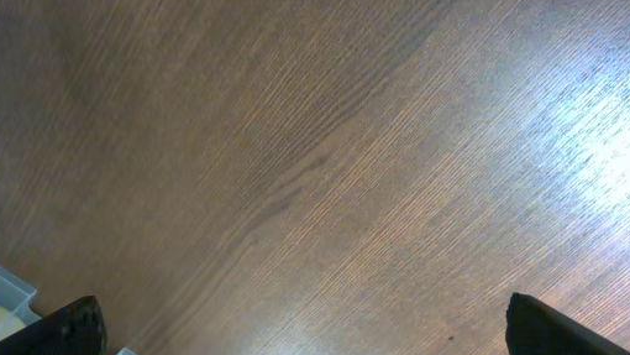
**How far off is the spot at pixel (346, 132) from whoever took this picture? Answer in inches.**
12.3 in

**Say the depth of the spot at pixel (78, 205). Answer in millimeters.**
353 mm

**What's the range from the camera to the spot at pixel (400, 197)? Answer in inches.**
12.8 in

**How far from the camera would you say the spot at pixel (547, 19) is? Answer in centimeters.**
27.8 cm

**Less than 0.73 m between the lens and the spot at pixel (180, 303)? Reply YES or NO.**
YES

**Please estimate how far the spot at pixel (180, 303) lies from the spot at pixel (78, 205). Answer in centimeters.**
13.0 cm

